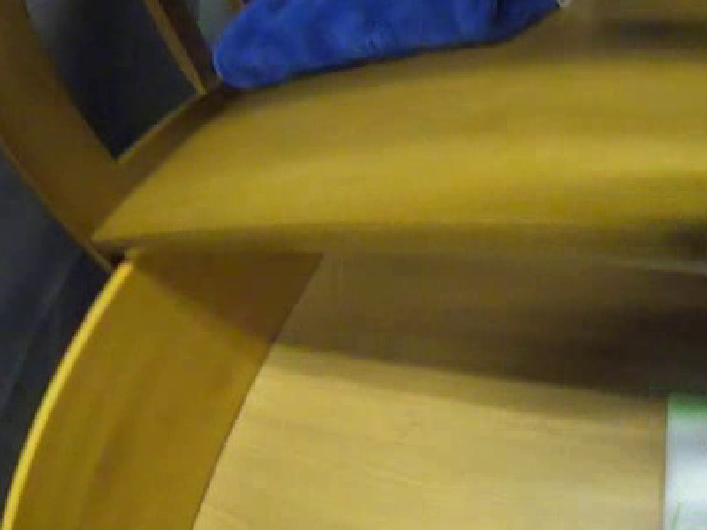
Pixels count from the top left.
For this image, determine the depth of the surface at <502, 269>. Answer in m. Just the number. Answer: 0.287
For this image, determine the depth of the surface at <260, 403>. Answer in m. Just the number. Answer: 0.313
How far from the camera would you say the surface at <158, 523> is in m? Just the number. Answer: 0.274
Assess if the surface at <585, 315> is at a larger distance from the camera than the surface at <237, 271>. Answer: No
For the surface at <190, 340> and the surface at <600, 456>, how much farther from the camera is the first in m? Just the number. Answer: 0.105
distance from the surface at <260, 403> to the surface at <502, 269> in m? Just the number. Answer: 0.154
